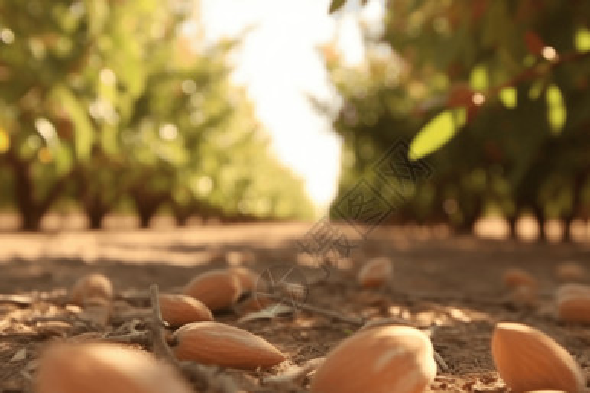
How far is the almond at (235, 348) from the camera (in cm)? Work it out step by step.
Edge pixels: (171, 339), (284, 355)
Physical size: about 2.5 cm
Size in pixels = sqrt((284 - 171)^2 + (355 - 339)^2) = 114 px
Focal length: about 860 px
Distance from the camera = focal length * physical size / size in pixels = 860 * 2.5 / 114 = 18.9 cm
